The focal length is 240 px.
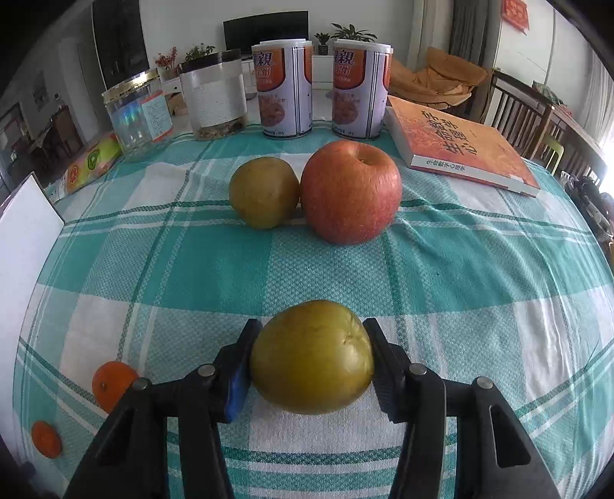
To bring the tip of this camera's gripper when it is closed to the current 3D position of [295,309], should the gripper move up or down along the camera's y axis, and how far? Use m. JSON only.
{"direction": "up", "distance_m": 0.020}

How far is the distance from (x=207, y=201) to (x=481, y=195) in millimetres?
263

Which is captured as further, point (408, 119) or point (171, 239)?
point (408, 119)

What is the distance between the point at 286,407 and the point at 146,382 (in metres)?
0.055

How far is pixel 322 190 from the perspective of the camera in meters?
0.126

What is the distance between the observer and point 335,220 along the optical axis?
0.130 m

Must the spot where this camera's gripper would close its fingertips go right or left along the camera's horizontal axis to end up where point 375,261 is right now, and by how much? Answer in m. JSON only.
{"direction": "right", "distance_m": 0.040}

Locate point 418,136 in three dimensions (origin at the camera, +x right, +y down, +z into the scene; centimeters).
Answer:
(11.3, -13.5, 20.4)

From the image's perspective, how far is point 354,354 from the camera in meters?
0.080

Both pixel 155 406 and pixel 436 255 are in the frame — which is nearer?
pixel 155 406

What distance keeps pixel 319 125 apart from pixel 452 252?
22.3 centimetres

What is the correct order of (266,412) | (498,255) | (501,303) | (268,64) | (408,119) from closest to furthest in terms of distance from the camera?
(266,412) < (501,303) < (498,255) < (268,64) < (408,119)

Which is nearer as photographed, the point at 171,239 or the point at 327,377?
the point at 327,377

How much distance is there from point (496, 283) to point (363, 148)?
5.24 inches

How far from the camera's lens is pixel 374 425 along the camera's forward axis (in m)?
0.092

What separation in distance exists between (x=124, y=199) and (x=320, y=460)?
291mm

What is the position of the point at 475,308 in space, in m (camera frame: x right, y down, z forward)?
(0.106, 0.028, 0.124)

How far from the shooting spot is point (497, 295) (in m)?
0.127

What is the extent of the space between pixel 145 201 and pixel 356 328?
0.228 metres

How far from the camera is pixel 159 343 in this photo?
11.4 cm

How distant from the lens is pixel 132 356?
10.8 cm

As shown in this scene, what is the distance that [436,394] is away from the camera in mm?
61

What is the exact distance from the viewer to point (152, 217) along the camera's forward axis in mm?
174

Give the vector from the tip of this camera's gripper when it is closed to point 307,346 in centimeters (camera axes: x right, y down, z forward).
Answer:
(-0.2, -0.9, -5.3)

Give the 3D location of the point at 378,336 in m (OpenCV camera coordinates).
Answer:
(0.029, 0.031, 0.096)

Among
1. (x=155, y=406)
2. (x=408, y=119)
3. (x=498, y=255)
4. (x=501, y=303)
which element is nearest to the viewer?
(x=155, y=406)

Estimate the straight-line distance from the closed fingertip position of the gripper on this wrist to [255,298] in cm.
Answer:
3.7
